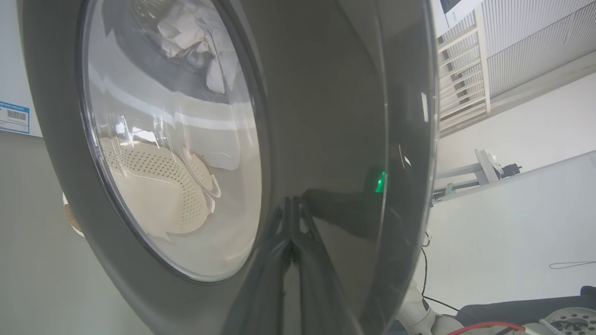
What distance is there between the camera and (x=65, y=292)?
1.372 ft
